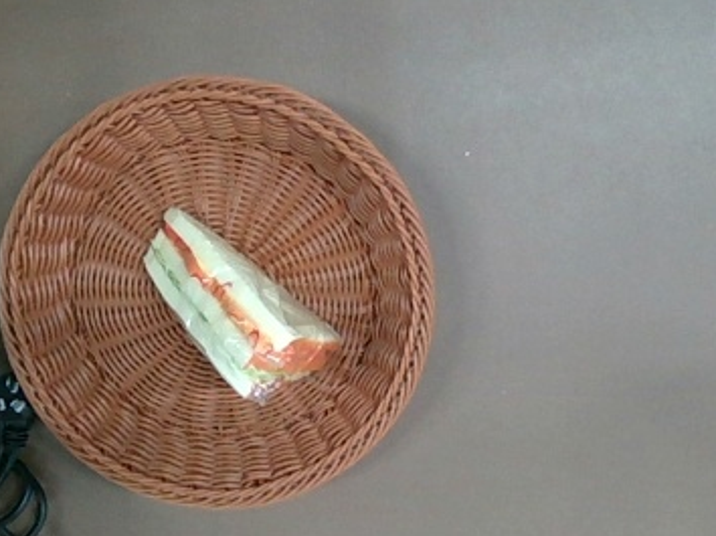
I need to know which is nearer the camera, the spot at (676,243) or the spot at (116,126).
=> The spot at (116,126)
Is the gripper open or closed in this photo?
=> The gripper is not visible in the photo, so its state cannot be determined.
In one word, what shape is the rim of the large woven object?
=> Round
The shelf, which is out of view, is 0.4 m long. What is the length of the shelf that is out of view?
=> The shelf is 0.4 m long.
How far back from the lens is the spot at (565,118)?
=> 574 mm
How far from the camera would you say the spot at (7,474) is?
=> 575 mm
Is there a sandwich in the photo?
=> Yes, there is a sandwich in the photo.
